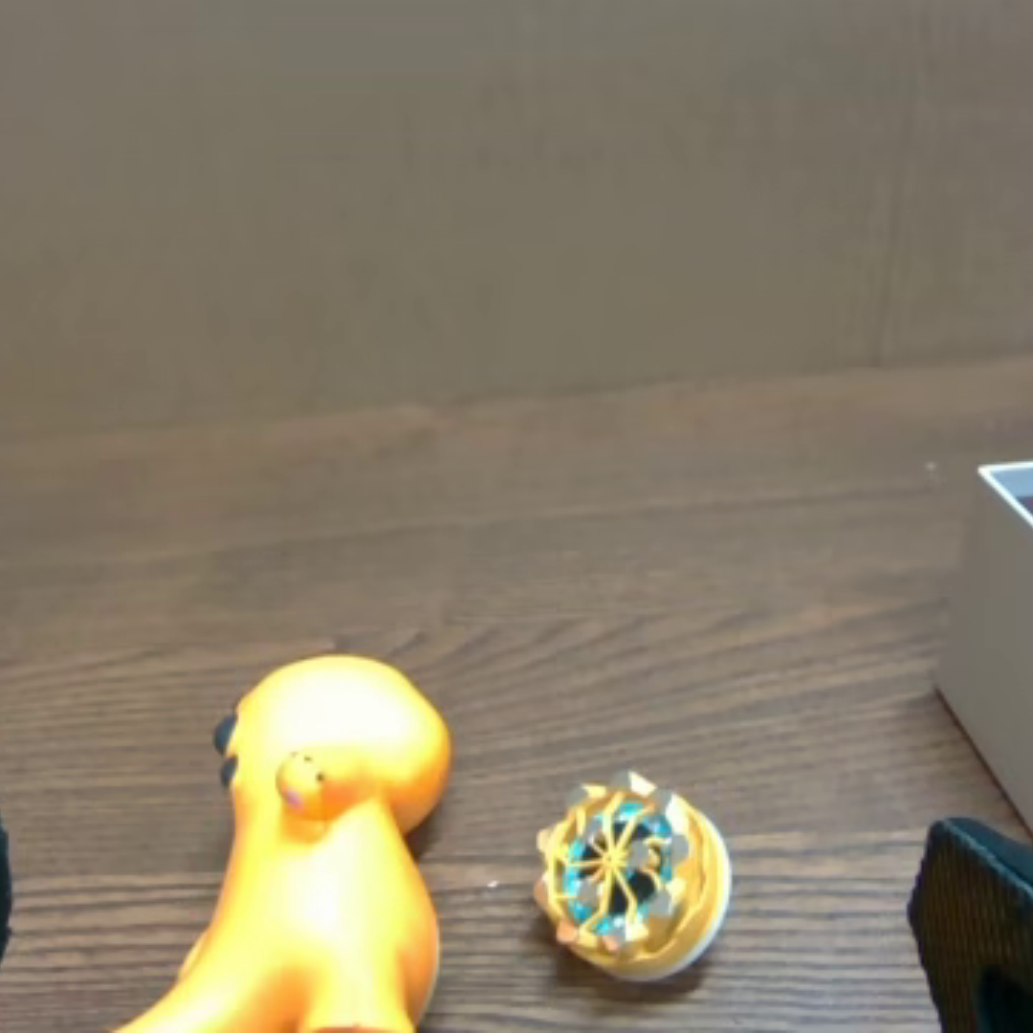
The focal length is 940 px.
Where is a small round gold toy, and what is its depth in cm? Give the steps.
Position in the image: (632, 888)
Opposite edges: (558, 824), (712, 939)
Apparent size = √((712 − 558)² + (939 − 824)²) = 192 px
Real size ≈ 5.0 cm
Depth = focal length × real size / apparent size = 940 × 5.0 / 192 = 24.5 cm
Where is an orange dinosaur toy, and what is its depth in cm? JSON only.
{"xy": [314, 956], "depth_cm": 20.3}
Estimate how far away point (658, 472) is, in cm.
50.3
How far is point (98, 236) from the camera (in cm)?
56.3
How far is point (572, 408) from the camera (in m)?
0.586
